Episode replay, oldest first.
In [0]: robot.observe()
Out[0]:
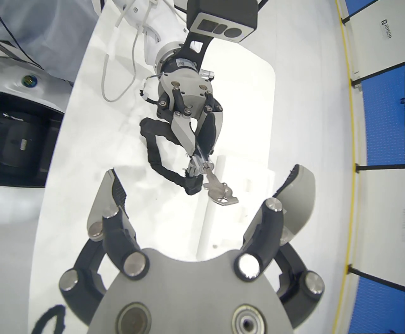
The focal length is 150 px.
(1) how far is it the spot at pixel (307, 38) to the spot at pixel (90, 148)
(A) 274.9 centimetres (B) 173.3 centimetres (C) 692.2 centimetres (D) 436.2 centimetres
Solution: A
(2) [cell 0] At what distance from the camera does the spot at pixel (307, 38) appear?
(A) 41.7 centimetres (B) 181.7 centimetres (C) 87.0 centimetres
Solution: B
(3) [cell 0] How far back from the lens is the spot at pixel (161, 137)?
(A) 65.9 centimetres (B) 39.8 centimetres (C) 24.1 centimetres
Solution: B
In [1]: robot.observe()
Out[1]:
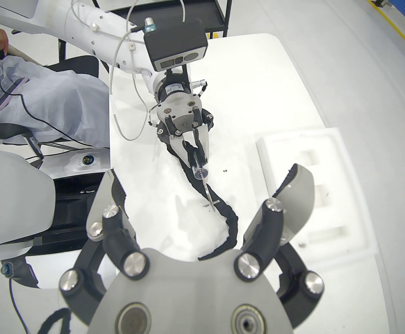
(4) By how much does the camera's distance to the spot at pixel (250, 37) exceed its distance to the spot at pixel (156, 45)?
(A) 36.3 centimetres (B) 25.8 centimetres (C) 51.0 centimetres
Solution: A
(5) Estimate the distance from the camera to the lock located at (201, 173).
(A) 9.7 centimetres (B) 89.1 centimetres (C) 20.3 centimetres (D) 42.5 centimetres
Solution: C
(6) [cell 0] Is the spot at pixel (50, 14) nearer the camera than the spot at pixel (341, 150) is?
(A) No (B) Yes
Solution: B
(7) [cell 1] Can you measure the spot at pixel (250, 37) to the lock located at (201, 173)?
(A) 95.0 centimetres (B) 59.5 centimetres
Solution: B
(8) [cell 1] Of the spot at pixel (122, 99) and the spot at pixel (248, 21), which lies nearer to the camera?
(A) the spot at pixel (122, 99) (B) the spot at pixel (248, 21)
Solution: A
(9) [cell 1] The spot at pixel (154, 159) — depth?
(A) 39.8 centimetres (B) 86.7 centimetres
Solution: A
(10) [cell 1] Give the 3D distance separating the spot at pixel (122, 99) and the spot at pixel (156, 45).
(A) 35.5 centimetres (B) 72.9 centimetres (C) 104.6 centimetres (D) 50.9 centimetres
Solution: A
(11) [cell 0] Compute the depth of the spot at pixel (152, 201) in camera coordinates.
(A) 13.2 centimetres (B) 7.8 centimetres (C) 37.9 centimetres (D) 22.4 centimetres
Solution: C
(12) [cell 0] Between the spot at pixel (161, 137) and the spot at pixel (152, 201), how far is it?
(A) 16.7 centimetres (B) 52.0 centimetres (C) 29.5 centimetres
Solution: A
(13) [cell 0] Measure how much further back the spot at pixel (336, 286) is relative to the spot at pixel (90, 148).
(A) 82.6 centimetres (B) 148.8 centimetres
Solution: B
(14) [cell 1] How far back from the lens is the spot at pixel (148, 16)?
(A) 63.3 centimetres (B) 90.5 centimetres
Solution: B
